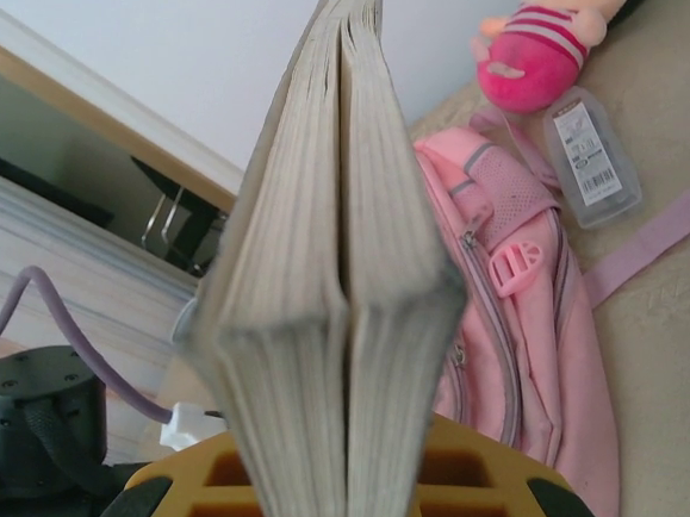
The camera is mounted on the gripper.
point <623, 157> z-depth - 30cm.
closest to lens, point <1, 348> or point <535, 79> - Point <535, 79>.
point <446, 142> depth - 41cm.
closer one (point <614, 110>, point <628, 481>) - Point <628, 481>.
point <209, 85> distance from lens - 63cm.
